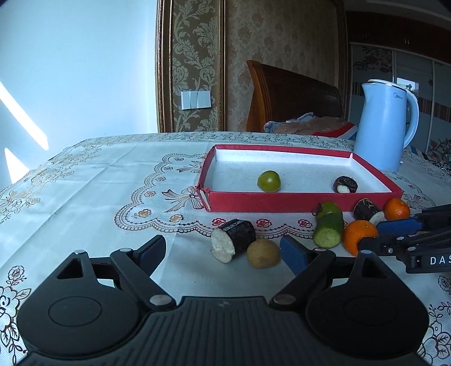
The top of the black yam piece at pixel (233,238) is 3.0 cm above the table.
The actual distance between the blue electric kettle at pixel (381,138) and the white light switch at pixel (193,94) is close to 83.4 cm.
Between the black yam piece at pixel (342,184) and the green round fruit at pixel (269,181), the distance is 11.9 cm.
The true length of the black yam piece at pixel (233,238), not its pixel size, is 4.7 cm.
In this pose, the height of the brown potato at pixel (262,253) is 2.2 cm.
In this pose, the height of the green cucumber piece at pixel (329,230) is 2.8 cm.
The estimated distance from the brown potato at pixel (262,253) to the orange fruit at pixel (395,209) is 21.6 cm.
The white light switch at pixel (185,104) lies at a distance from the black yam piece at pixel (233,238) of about 89.9 cm.
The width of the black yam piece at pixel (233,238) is 3.1 cm.
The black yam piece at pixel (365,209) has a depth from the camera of 22.4 cm.
